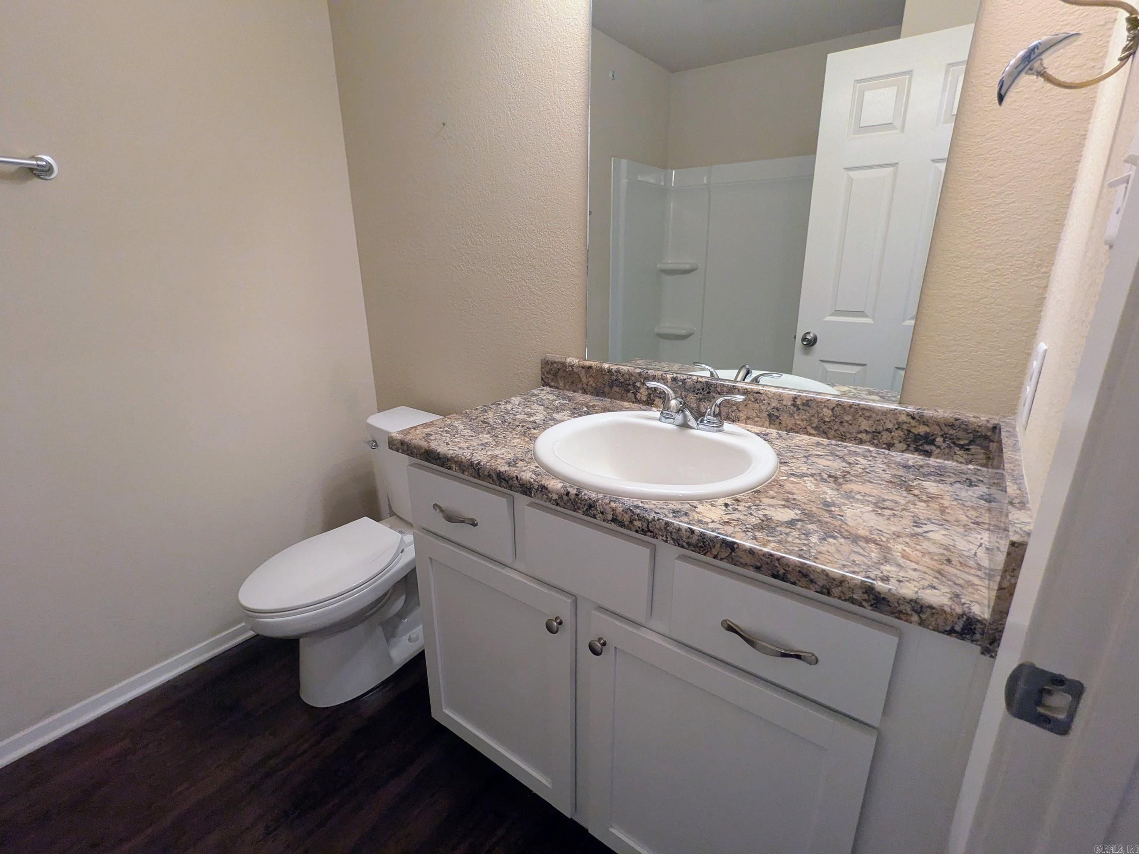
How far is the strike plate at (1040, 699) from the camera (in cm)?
45.3
